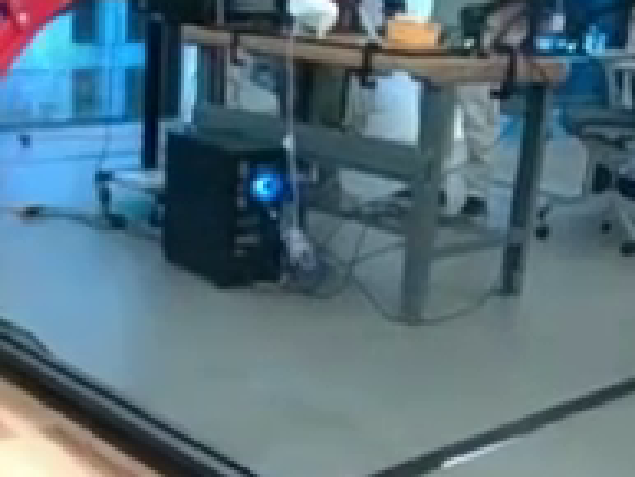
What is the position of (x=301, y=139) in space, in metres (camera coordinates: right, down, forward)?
(-0.058, -0.298, 3.406)

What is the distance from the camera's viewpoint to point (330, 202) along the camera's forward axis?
361.3 cm

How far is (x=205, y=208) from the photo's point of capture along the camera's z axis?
11.284 ft

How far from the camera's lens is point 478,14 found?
321.9 centimetres

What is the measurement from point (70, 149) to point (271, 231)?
130.3 cm

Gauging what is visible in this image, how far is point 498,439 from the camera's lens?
2.385m

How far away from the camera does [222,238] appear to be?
340.8cm

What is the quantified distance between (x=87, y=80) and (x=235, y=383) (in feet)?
7.205

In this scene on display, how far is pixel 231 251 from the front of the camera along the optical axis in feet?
11.093

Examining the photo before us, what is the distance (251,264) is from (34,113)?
1.423m

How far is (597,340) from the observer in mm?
3115

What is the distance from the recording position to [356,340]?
292.1cm

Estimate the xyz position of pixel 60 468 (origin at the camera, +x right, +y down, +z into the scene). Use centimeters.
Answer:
(-12.9, 11.5, 52.1)

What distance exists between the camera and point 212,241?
11.283 ft

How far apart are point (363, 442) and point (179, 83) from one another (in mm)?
2261

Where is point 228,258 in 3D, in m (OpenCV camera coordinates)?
(-0.286, 0.068, 3.400)
